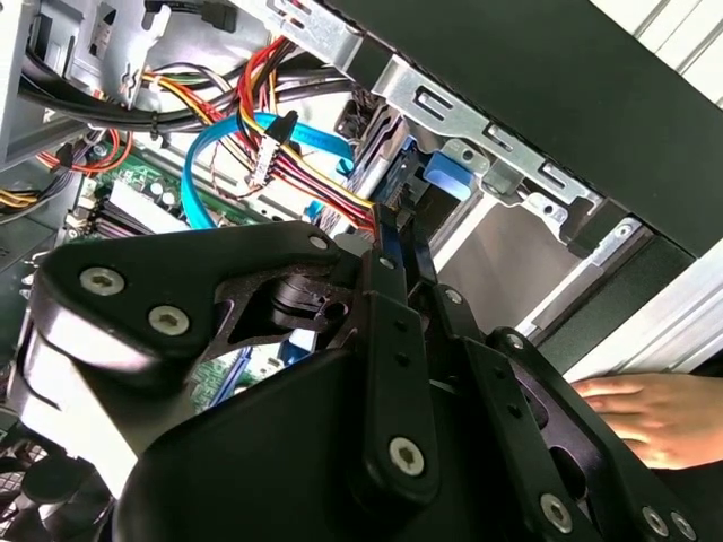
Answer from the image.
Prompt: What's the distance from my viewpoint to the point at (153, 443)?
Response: Maybe 6.2 cm.

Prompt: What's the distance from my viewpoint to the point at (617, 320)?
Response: Maybe 16.1 cm.

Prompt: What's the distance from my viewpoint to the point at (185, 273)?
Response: Maybe 8.1 cm.

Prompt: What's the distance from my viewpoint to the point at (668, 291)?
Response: Maybe 35.9 cm.

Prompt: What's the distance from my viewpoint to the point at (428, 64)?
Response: Maybe 12.1 cm.

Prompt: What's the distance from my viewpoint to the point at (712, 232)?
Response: Maybe 14.3 cm.

